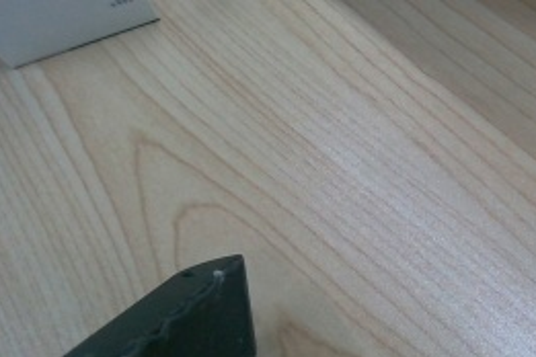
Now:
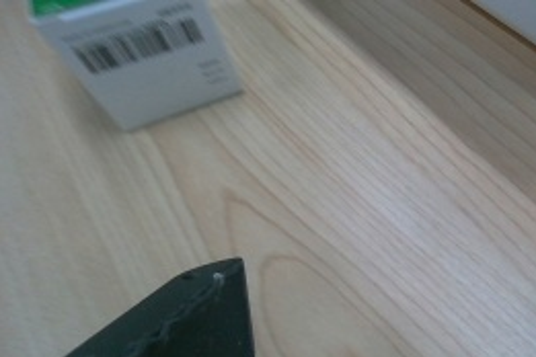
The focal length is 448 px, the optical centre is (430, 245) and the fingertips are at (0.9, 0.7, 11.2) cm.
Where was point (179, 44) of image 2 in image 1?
out of view
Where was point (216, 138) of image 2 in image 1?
[124, 72]
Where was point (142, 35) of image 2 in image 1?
out of view
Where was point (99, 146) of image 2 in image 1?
out of view
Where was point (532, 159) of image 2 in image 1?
[500, 84]
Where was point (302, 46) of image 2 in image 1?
out of view
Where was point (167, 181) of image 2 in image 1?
[62, 123]
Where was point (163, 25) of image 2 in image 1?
out of view
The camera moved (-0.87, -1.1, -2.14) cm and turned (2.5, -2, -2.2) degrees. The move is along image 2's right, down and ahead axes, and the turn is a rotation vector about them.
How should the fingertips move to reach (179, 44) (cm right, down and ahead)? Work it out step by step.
Same point in image 1: out of view, so can't triangulate
Depth by eye ≈ 14.6 cm
Right of the camera ≈ -8.3 cm
Down from the camera ≈ -6.7 cm
Offset = (right, down, depth) − fingertips = (-8.3, -6.7, 14.6) − (0.9, 0.7, 11.2) = (-9.2, -7.4, 3.4) cm
Between the fingers? no
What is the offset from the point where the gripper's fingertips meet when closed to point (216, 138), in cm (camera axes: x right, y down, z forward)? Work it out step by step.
Same point in image 1: (124, 72)
Lens distortion: small
Without the rotation = (124, 72) rotated by (-2.5, 2, 2.2) degrees = (157, 87)
Parallax in x = 157 − 216 = -59 px
Pixels from centre = 157 − 430 = -273 px
Depth = (focal length × move right − pixels from centre × move ahead) ÷ parallax = (448 × (-0.87) − (-273) × (-2.14)) ÷ (-59) = (-389.76 − 584.22) ÷ (-59) = -973.98 ÷ (-59) = 16.5 cm
Right of the camera = (x − centre x) × depth ÷ focal length = (216 − 430) × 16.5 ÷ 448 = -7.9 cm
Down from the camera = (y − centre y) × depth ÷ focal length = (138 − 245) × 16.5 ÷ 448 = -3.9 cm
Offset = (right, down, depth) − fingertips = (-7.9, -3.9, 16.5) − (0.9, 0.7, 11.2) = (-8.8, -4.6, 5.3) cm
Between the fingers? no
